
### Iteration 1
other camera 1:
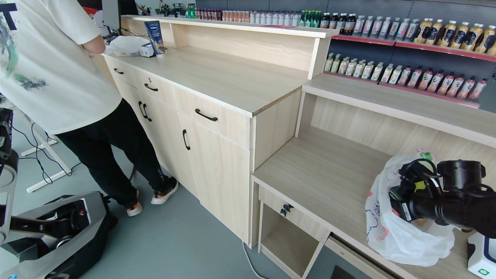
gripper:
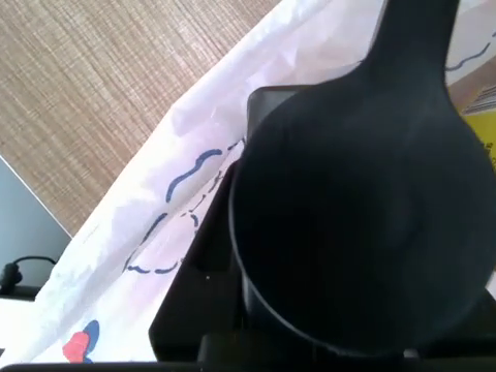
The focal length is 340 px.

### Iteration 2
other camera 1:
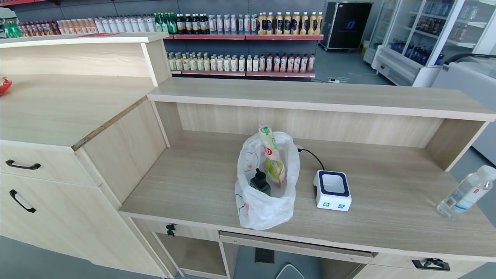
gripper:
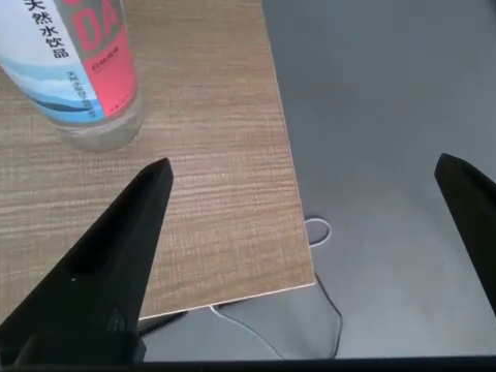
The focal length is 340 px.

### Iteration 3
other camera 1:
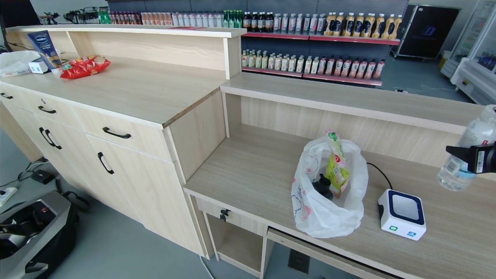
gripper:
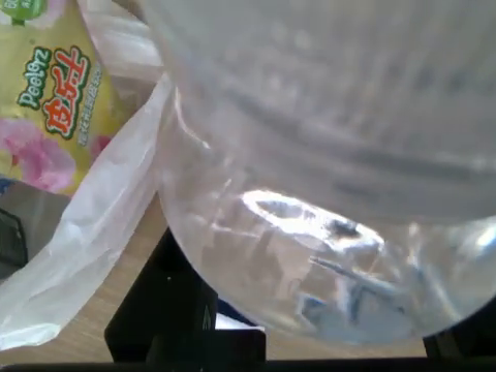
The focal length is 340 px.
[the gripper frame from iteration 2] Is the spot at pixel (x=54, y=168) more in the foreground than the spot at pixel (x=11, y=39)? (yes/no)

no

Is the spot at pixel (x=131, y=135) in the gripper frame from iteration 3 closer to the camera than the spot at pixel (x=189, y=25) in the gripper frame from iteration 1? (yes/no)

no

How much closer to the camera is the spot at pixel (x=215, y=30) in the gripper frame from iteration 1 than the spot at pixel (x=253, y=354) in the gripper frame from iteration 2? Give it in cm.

84.3 cm

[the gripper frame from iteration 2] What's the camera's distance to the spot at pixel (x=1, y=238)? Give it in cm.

23.1 cm

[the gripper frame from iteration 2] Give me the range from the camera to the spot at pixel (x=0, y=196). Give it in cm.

23.8 cm

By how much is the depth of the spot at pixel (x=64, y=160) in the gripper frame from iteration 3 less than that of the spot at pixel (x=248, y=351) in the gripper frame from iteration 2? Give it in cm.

73.6 cm

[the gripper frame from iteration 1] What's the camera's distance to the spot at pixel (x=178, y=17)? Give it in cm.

19.3 cm

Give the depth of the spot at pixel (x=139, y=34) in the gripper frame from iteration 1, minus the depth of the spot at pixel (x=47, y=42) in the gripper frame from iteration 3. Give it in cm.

-9.9 cm

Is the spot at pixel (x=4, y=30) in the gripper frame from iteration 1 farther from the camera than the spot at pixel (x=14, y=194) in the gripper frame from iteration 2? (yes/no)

no

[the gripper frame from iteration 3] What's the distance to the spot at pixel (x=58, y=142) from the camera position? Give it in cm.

29.4 cm

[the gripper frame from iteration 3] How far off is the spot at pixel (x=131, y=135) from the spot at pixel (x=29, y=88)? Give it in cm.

8.4 cm

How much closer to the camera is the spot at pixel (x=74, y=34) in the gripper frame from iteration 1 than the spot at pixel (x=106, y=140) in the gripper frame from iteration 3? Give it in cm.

15.2 cm

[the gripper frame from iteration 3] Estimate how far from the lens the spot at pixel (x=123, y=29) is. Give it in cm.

36.1 cm

